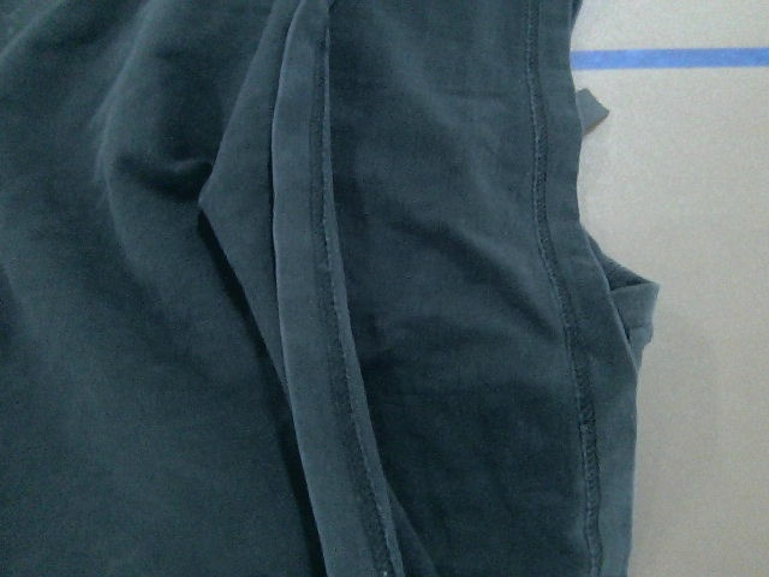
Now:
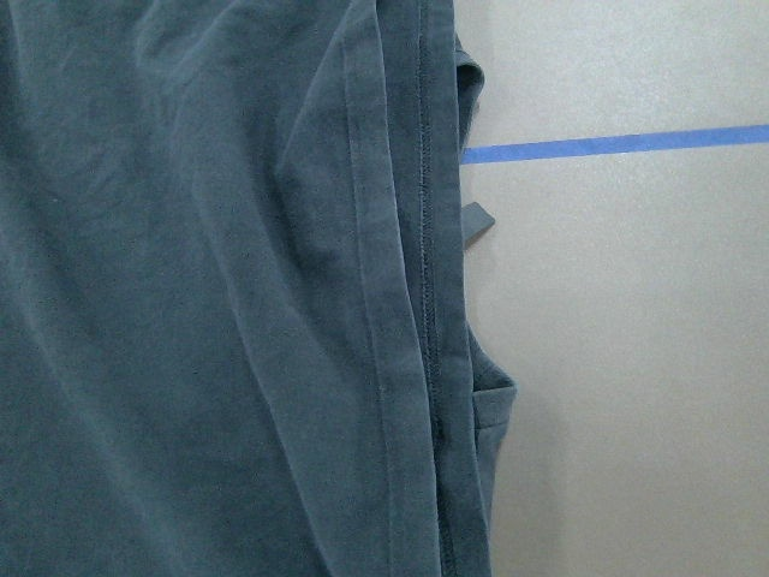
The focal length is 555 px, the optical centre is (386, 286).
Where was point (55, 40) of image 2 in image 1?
out of view
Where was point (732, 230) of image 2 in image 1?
out of view
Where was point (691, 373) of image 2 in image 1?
out of view
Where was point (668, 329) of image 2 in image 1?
out of view
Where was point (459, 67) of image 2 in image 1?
out of view
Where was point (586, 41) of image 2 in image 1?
out of view
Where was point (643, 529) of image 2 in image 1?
out of view
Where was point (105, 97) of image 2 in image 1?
out of view
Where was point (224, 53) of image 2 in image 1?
out of view
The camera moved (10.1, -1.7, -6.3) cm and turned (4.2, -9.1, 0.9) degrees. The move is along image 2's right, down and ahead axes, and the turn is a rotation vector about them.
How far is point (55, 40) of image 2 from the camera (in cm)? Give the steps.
Same point in image 1: out of view, so can't triangulate
Depth by eye ≈ 39.4 cm
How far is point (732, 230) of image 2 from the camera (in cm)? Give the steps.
Same point in image 1: out of view, so can't triangulate
Depth by eye ≈ 26.9 cm
